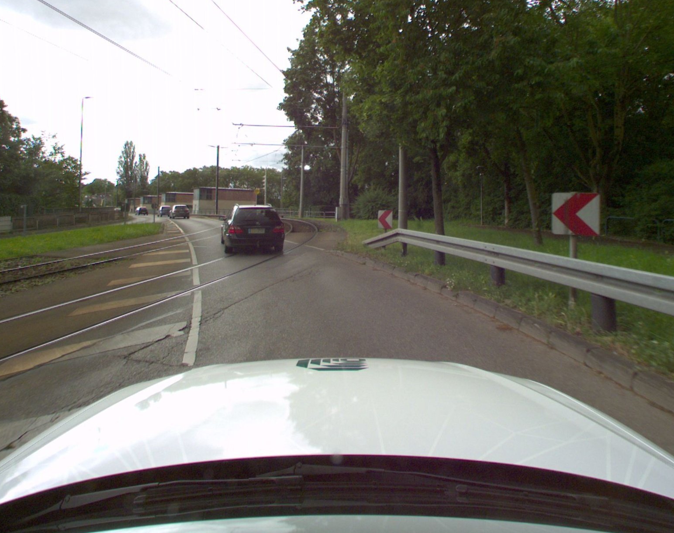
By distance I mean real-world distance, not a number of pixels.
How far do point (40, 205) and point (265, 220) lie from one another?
2389 cm

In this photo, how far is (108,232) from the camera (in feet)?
57.6

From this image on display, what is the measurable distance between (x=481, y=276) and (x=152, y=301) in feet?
16.7

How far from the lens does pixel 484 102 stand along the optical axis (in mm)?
9941

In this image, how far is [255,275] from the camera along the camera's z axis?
859 centimetres

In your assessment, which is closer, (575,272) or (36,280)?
(575,272)

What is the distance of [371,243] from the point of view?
12.7 m

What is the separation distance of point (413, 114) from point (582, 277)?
7553mm

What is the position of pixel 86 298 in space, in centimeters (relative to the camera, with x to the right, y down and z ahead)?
(-405, 49, 689)

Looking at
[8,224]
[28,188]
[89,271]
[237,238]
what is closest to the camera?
[89,271]

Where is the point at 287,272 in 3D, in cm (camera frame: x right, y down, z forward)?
(-109, 9, 926)

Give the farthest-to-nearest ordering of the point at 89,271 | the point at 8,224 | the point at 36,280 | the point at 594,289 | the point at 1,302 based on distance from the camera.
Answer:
the point at 8,224 > the point at 89,271 > the point at 36,280 > the point at 1,302 > the point at 594,289

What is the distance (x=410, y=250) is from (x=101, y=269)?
7.41 metres

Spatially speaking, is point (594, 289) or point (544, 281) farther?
point (544, 281)

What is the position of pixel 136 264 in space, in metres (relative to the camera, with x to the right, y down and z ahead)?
(-4.84, -0.06, 10.18)

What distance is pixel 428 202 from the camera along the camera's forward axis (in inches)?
1480

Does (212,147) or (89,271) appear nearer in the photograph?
(89,271)

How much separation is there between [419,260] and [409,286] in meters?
1.40

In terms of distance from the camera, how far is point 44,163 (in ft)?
91.4

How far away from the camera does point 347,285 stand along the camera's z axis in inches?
300

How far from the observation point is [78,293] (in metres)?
7.26

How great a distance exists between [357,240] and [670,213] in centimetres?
1083

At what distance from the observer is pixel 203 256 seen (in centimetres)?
1200
